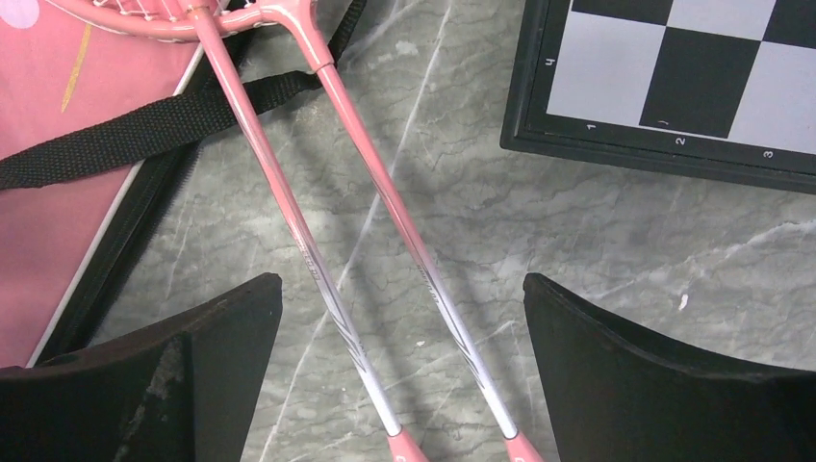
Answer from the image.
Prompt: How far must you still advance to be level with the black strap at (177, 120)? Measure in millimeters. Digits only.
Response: 56

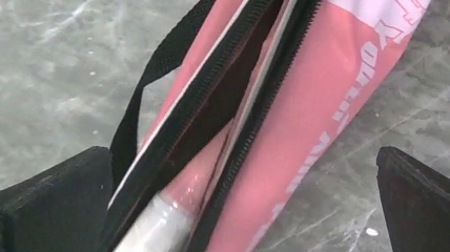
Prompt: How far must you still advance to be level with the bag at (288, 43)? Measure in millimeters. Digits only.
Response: 41

